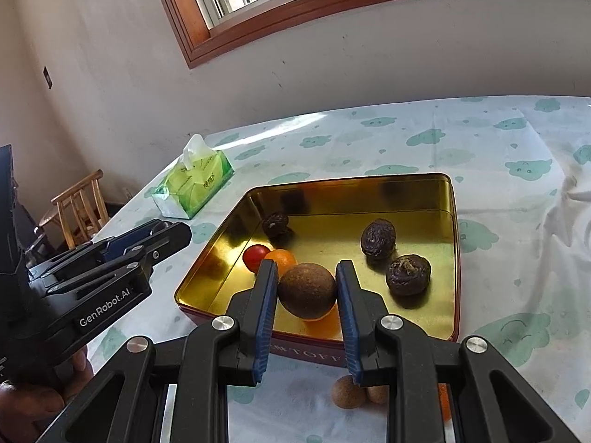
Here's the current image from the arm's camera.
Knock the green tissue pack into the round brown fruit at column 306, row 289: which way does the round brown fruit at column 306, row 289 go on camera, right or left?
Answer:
right
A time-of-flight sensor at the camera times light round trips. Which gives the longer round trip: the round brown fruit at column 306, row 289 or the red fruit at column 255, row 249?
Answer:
the red fruit
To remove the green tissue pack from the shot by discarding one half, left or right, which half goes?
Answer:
left
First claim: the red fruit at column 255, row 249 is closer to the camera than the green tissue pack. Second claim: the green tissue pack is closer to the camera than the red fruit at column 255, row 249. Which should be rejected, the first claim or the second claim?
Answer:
the second claim
